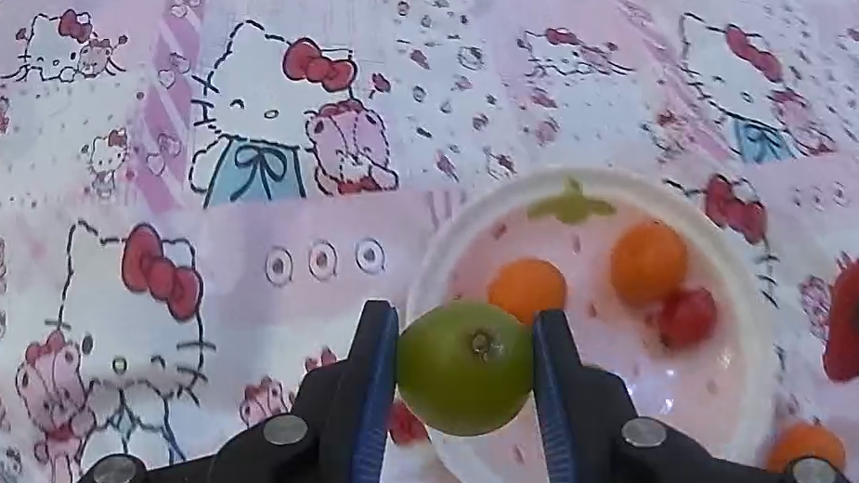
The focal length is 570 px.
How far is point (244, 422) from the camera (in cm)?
23.1
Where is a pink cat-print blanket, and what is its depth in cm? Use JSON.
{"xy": [310, 16], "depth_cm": 34.9}
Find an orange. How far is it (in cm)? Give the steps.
Position in the image: (527, 284)
Edge pixels: (500, 270), (560, 308)
Size in pixels = sqrt((560 - 500)^2 + (308 - 270)^2) = 71 px
Physical size ≈ 3.3 cm
Distance = focal length * physical size / size in pixels = 570 * 3.3 / 71 = 26.5 cm
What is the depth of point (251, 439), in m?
0.074
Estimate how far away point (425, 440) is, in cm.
23.5
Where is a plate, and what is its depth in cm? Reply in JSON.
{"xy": [713, 388], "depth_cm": 27.4}
